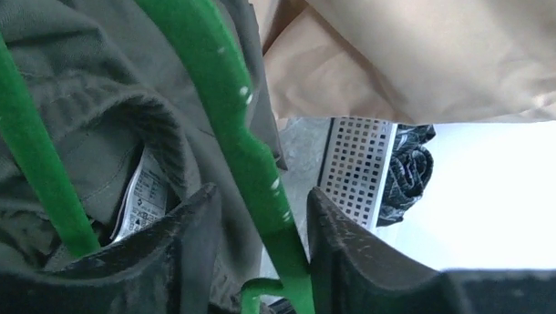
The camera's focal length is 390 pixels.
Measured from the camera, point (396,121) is 32.6cm away.
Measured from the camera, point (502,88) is 26.0cm away.
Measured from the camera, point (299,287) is 13.3cm away.
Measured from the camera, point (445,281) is 3.4cm away.
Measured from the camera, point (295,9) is 34.2cm away.
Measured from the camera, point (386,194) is 55.8cm away.
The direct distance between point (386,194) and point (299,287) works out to 45.0cm.
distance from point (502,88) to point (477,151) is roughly 58.5cm
